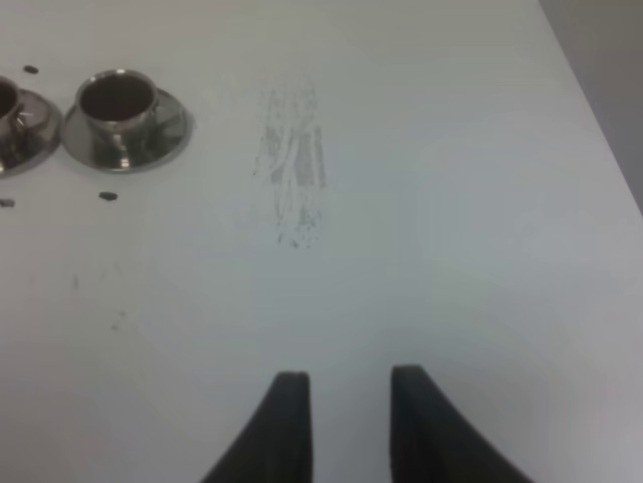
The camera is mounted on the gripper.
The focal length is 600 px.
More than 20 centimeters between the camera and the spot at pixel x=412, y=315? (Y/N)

Y

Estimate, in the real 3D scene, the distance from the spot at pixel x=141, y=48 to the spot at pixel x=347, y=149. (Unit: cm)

21.3

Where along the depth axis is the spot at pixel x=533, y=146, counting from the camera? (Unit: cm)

50.3

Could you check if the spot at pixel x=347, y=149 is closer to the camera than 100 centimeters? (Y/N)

Y

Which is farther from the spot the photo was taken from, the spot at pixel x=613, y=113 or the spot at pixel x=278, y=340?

spot at pixel x=613, y=113

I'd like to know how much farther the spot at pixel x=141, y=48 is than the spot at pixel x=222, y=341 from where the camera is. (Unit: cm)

16.2

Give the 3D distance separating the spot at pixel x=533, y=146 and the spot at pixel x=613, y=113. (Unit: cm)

8.3

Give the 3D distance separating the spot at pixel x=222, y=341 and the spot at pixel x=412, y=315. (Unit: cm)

12.5

